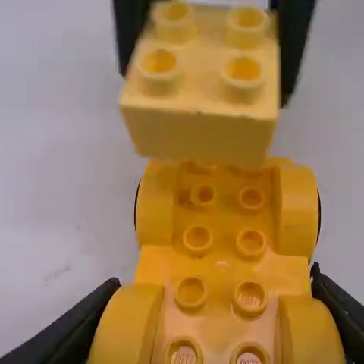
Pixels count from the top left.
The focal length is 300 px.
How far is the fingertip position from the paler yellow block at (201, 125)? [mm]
58 millimetres
